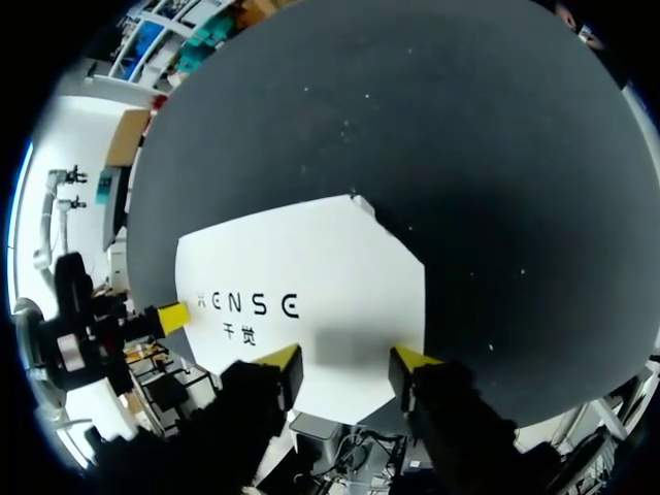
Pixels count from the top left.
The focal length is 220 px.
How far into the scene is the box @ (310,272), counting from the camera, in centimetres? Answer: Approx. 12.7 centimetres.
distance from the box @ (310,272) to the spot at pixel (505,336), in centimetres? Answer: Approx. 14.5 centimetres.
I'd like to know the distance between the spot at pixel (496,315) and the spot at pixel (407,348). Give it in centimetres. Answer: Approx. 7.3 centimetres.
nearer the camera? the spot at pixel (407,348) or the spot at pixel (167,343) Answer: The spot at pixel (407,348).
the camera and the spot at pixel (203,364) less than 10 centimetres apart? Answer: No.
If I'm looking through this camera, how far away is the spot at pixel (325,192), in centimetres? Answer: Approx. 16.3 centimetres.
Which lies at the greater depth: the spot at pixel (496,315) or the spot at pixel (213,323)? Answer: The spot at pixel (213,323).
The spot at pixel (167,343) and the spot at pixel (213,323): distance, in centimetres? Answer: Approx. 30.2 centimetres.
